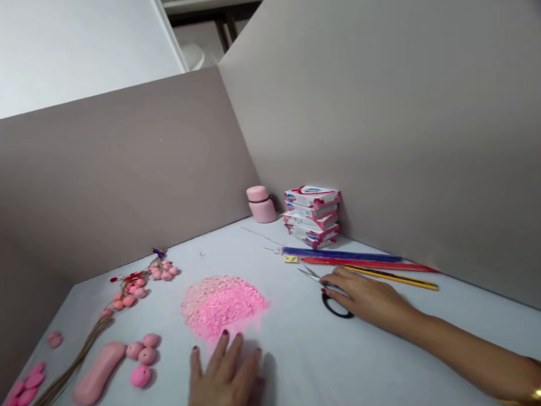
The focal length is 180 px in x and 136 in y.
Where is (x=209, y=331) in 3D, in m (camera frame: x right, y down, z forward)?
(-0.103, 0.304, 0.303)

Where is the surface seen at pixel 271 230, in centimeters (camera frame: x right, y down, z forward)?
(0.0, 12.0, 62.4)

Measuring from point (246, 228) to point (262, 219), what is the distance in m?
0.07

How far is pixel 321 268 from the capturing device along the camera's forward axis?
450 mm

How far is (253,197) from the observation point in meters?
0.63

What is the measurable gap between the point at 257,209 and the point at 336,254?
27.5 centimetres

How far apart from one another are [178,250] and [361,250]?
1.658ft

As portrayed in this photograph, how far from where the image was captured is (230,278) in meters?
0.42

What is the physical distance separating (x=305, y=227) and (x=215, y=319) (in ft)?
1.06

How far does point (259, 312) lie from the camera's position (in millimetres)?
348

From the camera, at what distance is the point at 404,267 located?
0.44 meters

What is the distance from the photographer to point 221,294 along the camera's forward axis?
0.36 metres

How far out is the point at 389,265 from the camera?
45.0cm

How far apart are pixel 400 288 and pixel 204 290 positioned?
35.1cm

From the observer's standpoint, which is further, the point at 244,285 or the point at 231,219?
the point at 231,219

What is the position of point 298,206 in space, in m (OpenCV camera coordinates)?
(0.061, 0.012, 0.488)

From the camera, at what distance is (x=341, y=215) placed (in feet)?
1.64

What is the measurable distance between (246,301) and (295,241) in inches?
9.86

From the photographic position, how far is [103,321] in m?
0.31
